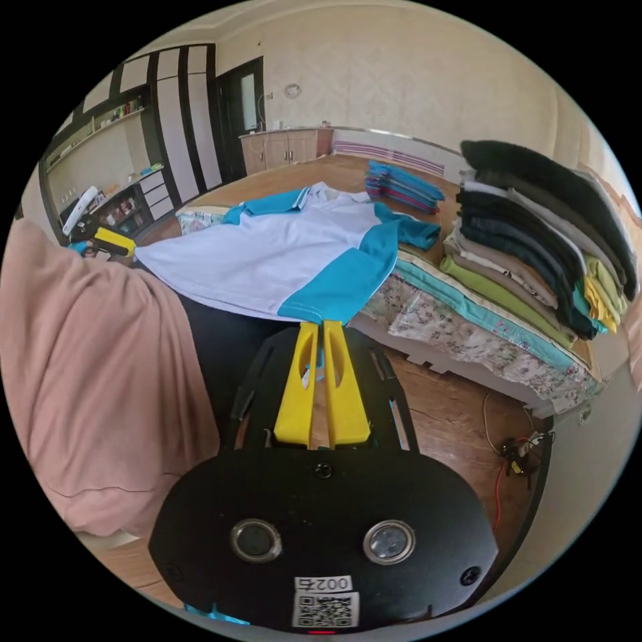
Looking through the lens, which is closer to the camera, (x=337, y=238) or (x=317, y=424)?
(x=337, y=238)

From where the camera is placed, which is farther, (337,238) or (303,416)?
(337,238)

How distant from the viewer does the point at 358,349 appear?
0.308 feet

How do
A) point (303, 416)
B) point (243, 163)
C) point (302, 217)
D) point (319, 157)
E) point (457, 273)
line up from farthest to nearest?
1. point (243, 163)
2. point (319, 157)
3. point (302, 217)
4. point (457, 273)
5. point (303, 416)

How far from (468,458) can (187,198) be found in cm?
465.7

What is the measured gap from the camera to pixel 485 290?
1.490 feet

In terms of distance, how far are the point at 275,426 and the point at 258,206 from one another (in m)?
0.783

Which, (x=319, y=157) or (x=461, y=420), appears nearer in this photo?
(x=461, y=420)

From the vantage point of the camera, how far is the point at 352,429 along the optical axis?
0.200 feet

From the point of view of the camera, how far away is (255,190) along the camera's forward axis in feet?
2.781

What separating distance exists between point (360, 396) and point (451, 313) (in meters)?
0.624

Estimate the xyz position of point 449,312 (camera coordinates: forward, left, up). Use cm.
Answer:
(53.8, -41.8, 3.8)

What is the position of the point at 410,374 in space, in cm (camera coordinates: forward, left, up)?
(96.3, -49.4, -28.0)

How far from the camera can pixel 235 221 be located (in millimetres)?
606

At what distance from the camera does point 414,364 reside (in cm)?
99.4

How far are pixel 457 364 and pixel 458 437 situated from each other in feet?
1.355

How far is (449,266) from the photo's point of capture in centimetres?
46.5

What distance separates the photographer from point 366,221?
573mm

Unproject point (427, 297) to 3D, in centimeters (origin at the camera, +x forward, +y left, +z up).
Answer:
(54.5, -33.7, 8.5)

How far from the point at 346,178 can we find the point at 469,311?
1.085m

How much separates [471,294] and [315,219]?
56.8cm

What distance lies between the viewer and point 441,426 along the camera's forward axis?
2.590 ft

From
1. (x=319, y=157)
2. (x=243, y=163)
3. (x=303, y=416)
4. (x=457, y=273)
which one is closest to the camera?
(x=303, y=416)
